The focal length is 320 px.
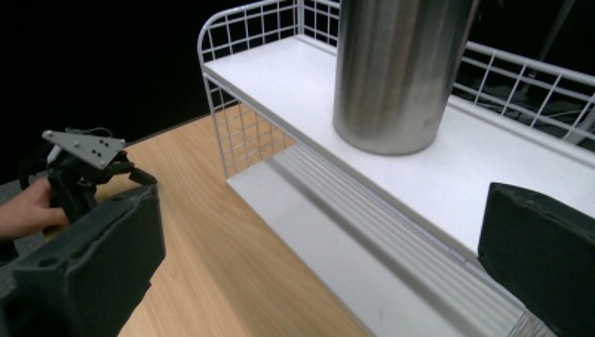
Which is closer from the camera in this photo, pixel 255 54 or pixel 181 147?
pixel 255 54

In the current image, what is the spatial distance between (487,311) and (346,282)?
5.94 inches

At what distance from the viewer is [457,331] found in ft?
1.084

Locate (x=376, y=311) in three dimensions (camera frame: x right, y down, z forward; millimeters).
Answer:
(85, 154, 348)

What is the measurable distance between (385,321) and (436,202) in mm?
186

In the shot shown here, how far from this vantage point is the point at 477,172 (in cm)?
23.8

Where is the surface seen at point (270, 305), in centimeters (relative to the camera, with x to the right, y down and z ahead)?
(-3.1, 15.6, 36.8)

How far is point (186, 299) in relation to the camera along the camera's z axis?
1.230ft

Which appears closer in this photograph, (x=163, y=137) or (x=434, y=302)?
(x=434, y=302)

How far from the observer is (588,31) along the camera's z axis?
5.204 ft

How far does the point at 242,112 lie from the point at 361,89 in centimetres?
49.0

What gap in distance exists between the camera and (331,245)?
0.412m

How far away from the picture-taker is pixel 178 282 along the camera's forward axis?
39.0 centimetres

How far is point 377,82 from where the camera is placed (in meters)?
0.216

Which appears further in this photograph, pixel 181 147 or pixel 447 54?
pixel 181 147

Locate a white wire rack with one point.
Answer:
(260, 73)

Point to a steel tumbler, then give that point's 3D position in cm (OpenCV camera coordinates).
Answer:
(396, 64), at (6.3, -6.6, 20.4)

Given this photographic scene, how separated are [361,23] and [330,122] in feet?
0.316

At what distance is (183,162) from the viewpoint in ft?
1.837
